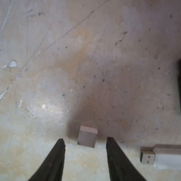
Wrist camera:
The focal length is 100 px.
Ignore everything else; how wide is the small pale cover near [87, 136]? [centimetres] Something like 1.8 centimetres.
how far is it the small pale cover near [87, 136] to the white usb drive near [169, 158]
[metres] roughly 0.087 metres
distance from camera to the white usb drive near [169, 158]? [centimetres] It's 10.3 centimetres away.
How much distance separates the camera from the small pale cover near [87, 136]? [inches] It's about 4.0 inches away.
